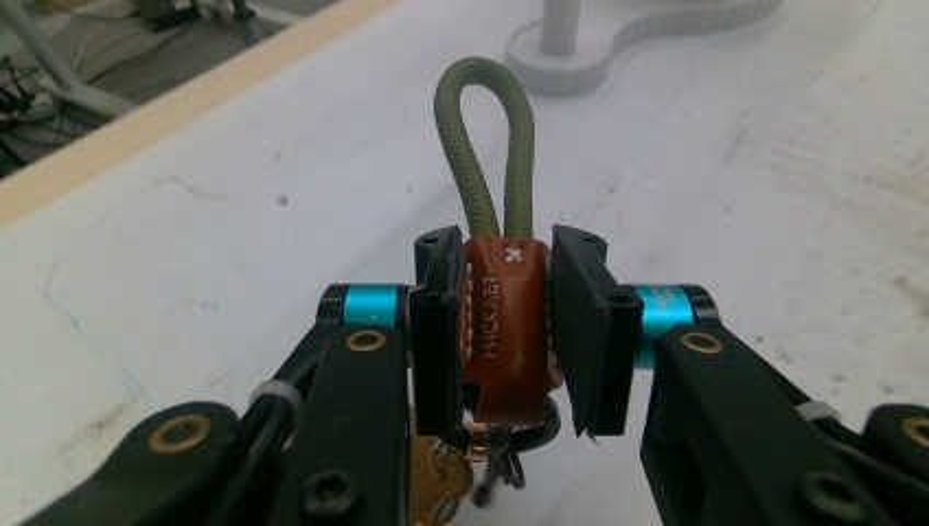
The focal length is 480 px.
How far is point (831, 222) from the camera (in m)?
0.197
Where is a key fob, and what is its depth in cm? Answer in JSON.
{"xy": [505, 329], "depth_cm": 9.6}
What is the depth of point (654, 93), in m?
0.257
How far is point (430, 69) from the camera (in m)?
0.281
